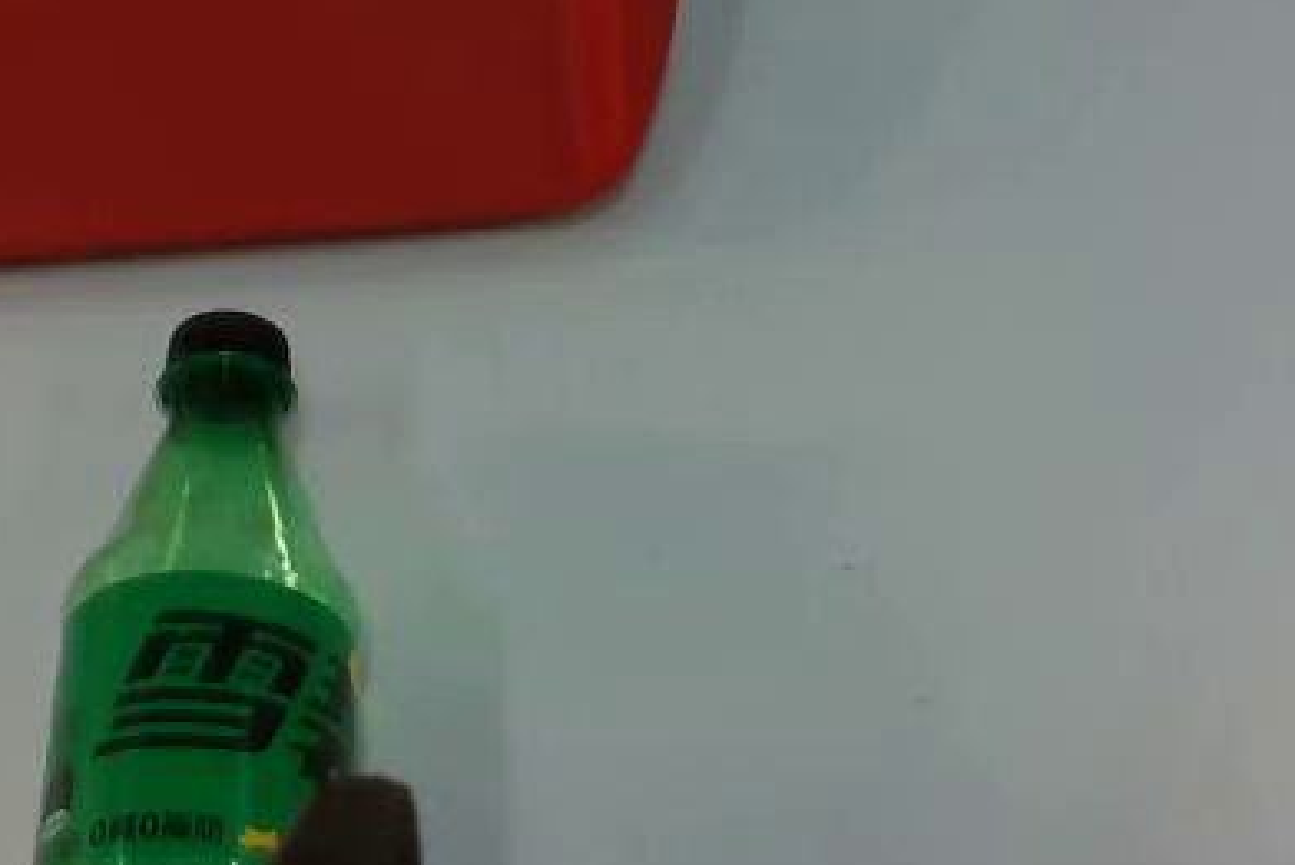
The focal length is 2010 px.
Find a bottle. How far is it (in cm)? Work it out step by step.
Position in the image: (203, 687)
Endpoints: (58, 696), (354, 734)
Size in pixels = √((354 - 58)² + (734 - 696)²) = 298 px
Actual size ≈ 5.7 cm
Distance from the camera = focal length · actual size / size in pixels = 2010 · 5.7 / 298 = 38.4 cm
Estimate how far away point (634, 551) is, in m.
0.463
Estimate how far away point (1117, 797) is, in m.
0.419
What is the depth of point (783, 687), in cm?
43.9
